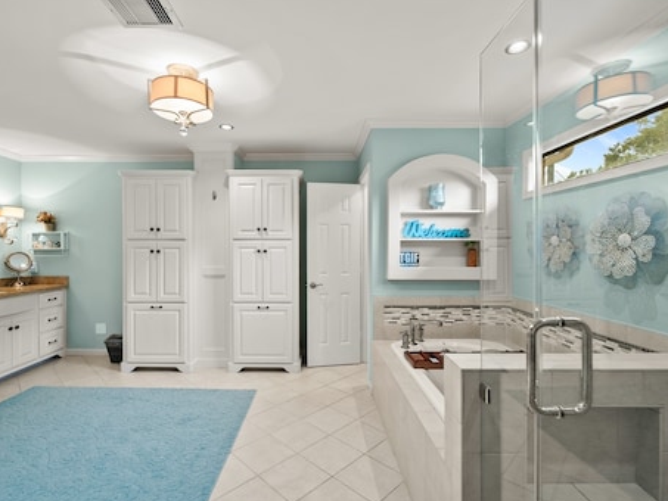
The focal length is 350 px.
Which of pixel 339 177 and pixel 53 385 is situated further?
pixel 339 177

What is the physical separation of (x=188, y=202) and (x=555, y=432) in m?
3.60

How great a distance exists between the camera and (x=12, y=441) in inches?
87.2

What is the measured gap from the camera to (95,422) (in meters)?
2.51

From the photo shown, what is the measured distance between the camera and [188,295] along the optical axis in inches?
145

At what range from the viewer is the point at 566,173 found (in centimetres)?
102

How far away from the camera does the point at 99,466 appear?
1983 mm

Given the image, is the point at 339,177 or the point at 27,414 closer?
the point at 27,414

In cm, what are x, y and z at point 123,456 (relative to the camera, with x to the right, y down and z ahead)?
(-134, 130, 209)

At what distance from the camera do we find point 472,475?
1.20 meters

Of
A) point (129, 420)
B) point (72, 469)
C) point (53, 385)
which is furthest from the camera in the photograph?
point (53, 385)

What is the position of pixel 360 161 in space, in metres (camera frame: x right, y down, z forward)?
(0.30, -1.06, 4.14)

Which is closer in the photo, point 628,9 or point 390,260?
point 628,9

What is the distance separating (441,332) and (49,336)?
4.29m

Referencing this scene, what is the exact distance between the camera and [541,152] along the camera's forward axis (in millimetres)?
1070

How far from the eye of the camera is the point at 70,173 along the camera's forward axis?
4.15 m

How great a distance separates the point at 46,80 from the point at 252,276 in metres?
2.28

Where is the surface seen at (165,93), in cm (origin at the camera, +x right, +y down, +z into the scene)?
(-100, -93, 200)

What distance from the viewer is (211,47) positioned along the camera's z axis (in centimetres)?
197

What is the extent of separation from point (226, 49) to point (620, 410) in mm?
2347

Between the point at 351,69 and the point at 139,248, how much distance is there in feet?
9.36

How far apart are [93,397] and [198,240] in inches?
69.5

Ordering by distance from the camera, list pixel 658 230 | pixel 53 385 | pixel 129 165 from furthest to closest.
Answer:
pixel 129 165 > pixel 53 385 > pixel 658 230
